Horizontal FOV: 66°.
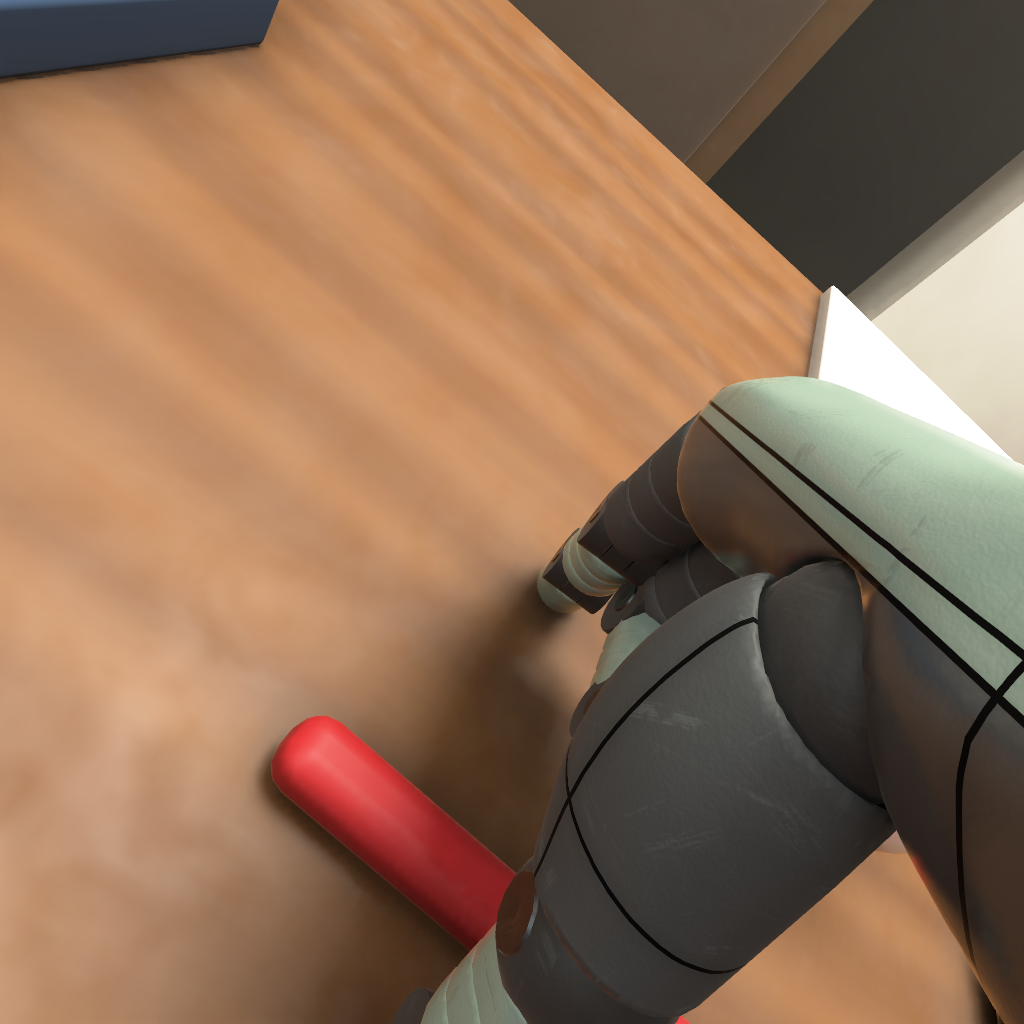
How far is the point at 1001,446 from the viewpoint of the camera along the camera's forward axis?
1.72m

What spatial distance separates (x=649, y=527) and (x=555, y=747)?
0.253ft

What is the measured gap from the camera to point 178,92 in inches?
10.81

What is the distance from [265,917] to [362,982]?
24 mm

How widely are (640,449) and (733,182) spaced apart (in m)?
1.45

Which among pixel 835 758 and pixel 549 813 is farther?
pixel 549 813

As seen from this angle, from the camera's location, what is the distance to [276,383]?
231 mm

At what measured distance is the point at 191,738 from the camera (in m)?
0.17

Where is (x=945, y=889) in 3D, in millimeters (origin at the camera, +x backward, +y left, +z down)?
(-71, -39, 34)

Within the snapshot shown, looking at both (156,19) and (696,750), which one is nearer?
(696,750)

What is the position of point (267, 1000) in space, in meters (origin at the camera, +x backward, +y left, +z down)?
(-0.149, 0.046, 0.092)

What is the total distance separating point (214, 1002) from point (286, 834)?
3.2cm

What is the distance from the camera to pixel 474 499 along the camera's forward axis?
25.3 cm

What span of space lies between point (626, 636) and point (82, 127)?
22.2 centimetres

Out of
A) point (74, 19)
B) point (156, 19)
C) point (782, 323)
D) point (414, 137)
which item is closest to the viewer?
point (74, 19)

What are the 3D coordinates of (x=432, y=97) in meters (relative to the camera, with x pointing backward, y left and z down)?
(-0.382, 0.038, -0.201)

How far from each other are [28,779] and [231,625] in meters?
0.05

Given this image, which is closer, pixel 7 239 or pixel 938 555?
pixel 938 555

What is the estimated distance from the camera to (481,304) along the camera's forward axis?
0.31 m

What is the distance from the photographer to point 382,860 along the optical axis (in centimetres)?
16.4

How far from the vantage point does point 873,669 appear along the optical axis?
0.258ft

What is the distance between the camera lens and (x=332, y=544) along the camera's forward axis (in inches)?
8.36

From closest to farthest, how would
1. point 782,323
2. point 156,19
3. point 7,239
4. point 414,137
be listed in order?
point 7,239 → point 156,19 → point 414,137 → point 782,323
